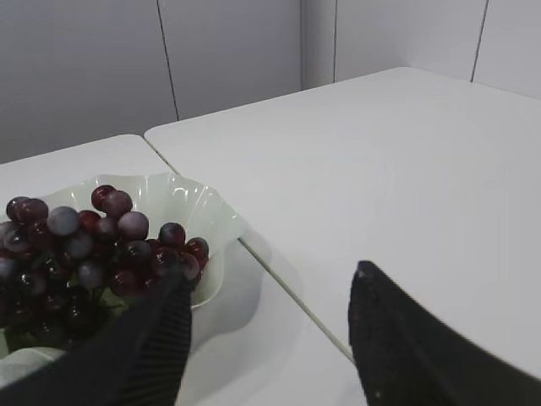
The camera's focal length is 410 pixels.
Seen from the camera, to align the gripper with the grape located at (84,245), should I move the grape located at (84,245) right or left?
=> Right.
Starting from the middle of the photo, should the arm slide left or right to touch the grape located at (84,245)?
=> Left.
